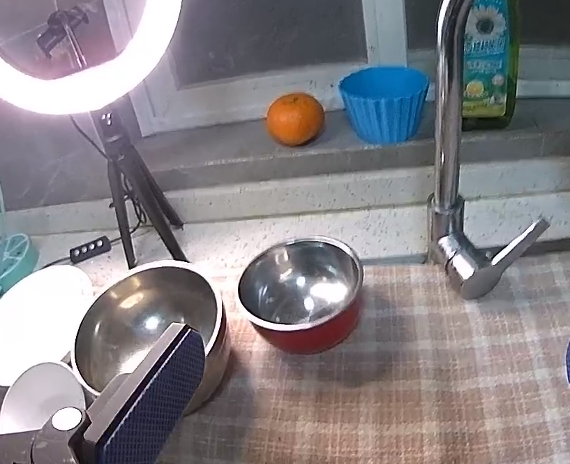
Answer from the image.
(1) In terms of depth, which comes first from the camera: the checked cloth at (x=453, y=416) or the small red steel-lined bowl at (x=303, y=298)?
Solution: checked cloth
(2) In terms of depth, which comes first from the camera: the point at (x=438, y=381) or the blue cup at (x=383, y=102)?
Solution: point at (x=438, y=381)
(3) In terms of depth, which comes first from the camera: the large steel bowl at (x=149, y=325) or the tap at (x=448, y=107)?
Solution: tap
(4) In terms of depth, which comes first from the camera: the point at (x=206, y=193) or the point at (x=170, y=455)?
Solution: point at (x=170, y=455)
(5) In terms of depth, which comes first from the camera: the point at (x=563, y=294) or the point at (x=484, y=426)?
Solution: point at (x=484, y=426)
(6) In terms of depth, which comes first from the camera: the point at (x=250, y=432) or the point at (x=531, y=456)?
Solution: point at (x=531, y=456)
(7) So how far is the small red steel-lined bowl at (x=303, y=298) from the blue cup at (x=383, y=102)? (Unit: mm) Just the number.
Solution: 232
